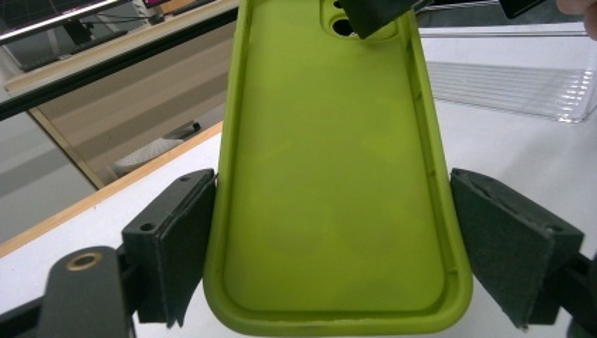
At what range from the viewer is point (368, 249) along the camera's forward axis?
0.087 metres

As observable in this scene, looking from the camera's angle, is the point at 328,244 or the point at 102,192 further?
the point at 102,192

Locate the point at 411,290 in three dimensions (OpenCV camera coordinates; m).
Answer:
(0.031, 0.033, 0.083)

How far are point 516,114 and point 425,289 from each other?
0.879ft

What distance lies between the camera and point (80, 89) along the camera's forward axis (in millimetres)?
1177

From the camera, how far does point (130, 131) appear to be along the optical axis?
1329mm

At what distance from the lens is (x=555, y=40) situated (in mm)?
371

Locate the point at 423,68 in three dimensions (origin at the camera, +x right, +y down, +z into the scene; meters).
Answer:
(0.043, -0.035, 0.107)

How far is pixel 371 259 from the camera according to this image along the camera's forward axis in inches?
3.40

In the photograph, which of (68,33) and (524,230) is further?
(68,33)

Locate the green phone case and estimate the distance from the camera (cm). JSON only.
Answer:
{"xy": [331, 176], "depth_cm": 9.5}

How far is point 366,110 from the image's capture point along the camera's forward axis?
105mm

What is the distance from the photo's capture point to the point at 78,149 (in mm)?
1242

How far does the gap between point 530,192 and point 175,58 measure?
1412 mm

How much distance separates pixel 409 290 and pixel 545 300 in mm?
30

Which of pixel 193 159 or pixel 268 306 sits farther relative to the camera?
pixel 193 159

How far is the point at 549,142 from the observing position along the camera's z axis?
0.237 m

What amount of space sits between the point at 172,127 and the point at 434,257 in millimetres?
1499
